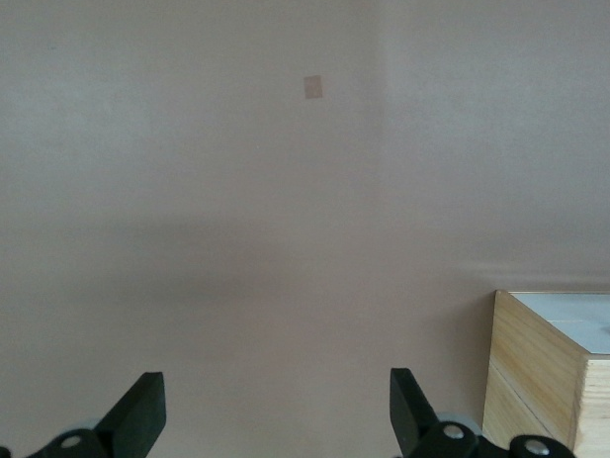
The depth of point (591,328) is 0.43 m.
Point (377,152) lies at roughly 0.53 m from the camera.
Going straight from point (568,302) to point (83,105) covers 0.73 m.
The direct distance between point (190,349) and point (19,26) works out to 0.52 m.
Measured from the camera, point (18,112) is 0.54 m away.
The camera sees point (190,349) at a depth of 0.60 m.
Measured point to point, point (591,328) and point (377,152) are 0.33 m apart.
